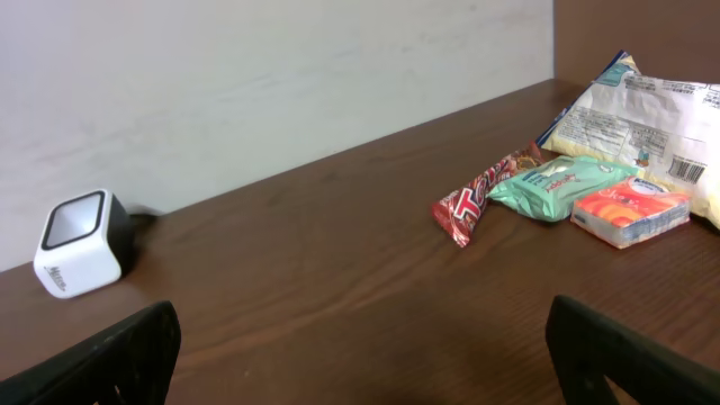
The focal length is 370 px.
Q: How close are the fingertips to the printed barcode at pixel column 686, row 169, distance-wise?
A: From the fingertips, the distance to the printed barcode at pixel column 686, row 169 comes to 35.0 centimetres.
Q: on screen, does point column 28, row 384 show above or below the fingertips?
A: Point column 28, row 384 appears below the fingertips in the image.
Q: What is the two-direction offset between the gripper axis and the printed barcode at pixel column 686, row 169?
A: To line the gripper up with the printed barcode at pixel column 686, row 169 in its own frame, it should move 27.4 centimetres to the right and 3.0 centimetres down.
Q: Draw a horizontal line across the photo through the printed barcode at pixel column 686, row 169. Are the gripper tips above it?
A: No.
